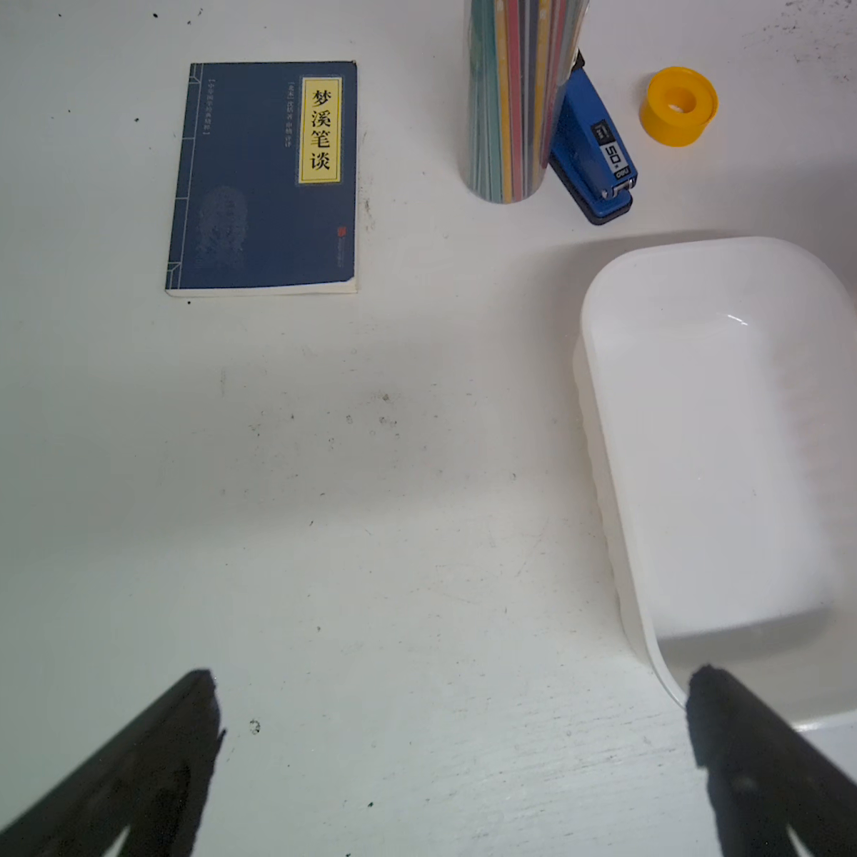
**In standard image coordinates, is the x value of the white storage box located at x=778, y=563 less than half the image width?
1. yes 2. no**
2. no

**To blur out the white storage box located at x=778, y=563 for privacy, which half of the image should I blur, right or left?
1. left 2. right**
2. right

